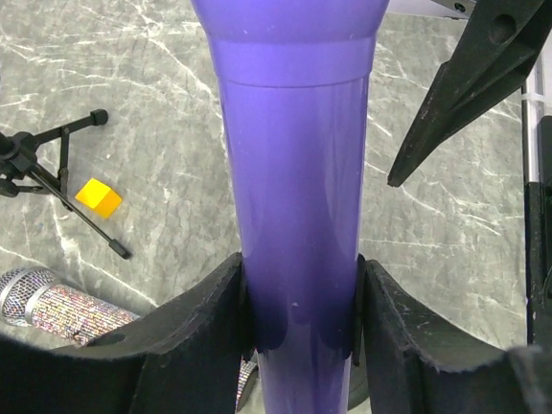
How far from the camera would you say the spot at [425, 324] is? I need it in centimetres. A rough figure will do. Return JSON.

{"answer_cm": 8}

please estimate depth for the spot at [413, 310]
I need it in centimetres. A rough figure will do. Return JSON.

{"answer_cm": 9}

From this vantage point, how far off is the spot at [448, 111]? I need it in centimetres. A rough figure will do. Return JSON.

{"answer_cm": 16}

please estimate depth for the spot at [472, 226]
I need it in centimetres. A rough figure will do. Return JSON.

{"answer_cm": 38}

